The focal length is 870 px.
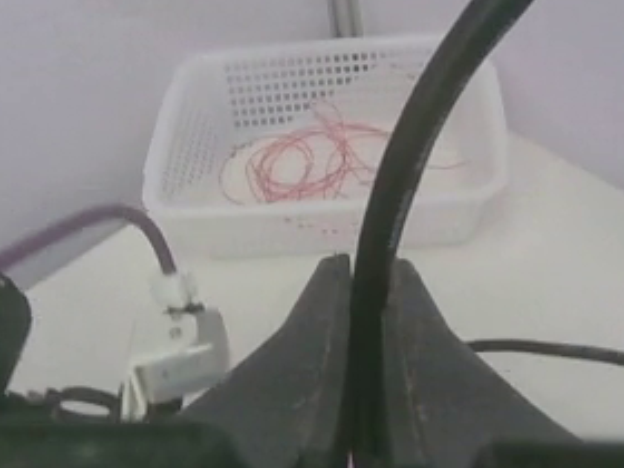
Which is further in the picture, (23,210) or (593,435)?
(23,210)

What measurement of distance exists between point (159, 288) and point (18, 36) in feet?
1.581

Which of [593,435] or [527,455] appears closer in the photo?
[527,455]

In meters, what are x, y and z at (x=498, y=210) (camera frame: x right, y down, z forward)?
(0.200, -0.028, 0.916)

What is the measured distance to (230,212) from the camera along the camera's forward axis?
0.801 meters

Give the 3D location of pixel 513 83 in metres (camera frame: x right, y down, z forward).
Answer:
(0.226, -0.172, 0.945)

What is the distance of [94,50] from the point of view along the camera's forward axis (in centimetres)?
88.8

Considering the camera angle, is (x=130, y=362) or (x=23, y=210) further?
(x=23, y=210)

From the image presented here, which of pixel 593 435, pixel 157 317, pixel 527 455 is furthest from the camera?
pixel 593 435

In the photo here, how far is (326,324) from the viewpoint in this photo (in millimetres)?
110

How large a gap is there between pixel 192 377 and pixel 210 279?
470 mm

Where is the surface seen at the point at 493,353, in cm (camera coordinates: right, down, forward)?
(16.7, 10.7, 79.2)

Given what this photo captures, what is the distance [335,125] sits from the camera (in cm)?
101.7

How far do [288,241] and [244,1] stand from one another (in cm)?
30.9

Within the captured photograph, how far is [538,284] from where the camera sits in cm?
84.2

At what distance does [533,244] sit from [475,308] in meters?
0.105

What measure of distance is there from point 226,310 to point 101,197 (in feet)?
0.809

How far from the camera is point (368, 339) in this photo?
0.393ft

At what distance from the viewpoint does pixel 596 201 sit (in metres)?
0.913

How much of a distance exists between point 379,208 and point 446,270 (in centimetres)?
75.8

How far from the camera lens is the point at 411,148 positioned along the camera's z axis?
115 mm

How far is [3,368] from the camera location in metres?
0.379

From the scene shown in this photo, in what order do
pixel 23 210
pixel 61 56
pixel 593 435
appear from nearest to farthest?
pixel 593 435
pixel 61 56
pixel 23 210
